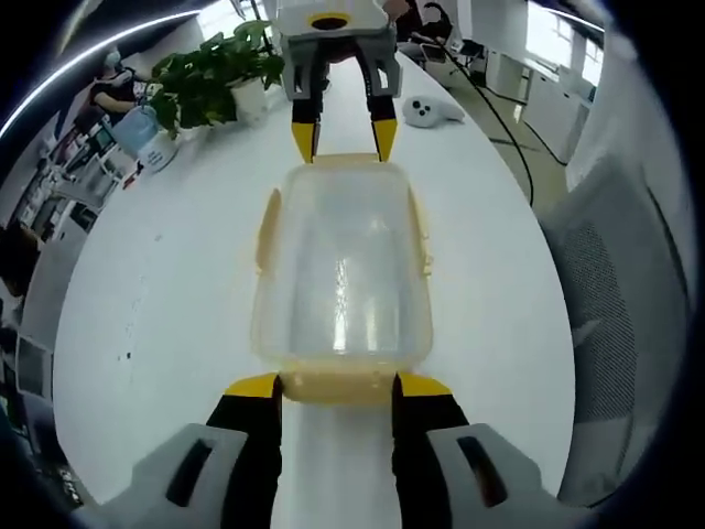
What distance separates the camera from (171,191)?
381mm

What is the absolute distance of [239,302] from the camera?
0.772 feet

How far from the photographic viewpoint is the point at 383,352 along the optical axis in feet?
0.590

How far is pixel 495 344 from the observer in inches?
7.18

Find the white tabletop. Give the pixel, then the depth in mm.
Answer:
[165,287], 260 mm

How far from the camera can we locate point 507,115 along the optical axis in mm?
1753

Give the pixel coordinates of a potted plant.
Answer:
[204, 77]

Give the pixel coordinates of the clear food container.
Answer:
[342, 270]

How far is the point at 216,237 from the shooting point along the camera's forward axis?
11.32 inches

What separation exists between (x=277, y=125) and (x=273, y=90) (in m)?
0.332

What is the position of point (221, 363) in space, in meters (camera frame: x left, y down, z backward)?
(0.131, 0.101, -0.204)

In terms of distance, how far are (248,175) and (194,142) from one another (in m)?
0.367

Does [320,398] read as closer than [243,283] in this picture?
Yes

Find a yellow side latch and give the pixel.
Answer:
[267, 226]

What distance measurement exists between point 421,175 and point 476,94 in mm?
3138

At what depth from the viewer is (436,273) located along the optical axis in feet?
0.739

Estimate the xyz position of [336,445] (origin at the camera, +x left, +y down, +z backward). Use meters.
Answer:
(0.009, 0.155, -0.158)

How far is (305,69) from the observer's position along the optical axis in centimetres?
13.9

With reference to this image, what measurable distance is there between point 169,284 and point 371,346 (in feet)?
0.945

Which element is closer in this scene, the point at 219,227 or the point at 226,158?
the point at 219,227

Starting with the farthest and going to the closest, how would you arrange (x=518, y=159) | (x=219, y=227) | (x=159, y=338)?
(x=518, y=159)
(x=219, y=227)
(x=159, y=338)
